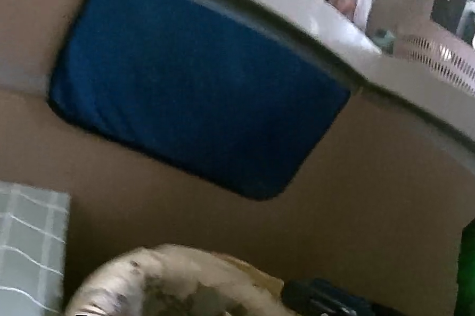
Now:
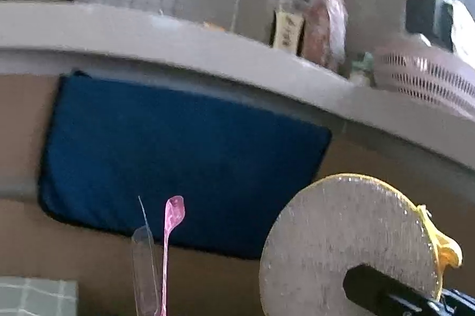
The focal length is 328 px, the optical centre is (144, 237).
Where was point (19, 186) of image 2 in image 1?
[28, 80]
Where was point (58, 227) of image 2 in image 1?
[60, 130]
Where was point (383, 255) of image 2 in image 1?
moved
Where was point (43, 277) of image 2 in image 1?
[32, 185]
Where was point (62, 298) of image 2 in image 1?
[53, 208]
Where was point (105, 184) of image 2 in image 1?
[121, 89]
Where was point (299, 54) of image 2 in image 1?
hidden
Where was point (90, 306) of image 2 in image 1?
[78, 223]
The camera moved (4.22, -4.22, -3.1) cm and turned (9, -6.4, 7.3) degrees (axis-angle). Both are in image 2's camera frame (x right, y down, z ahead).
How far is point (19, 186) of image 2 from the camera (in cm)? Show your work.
Same point in image 1: (28, 80)
Lens distortion: too large to triangulate
Estimated depth ≈ 37.7 cm
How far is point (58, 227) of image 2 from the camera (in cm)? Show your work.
Same point in image 1: (60, 130)
Lens distortion: too large to triangulate
Estimated depth ≈ 40.7 cm
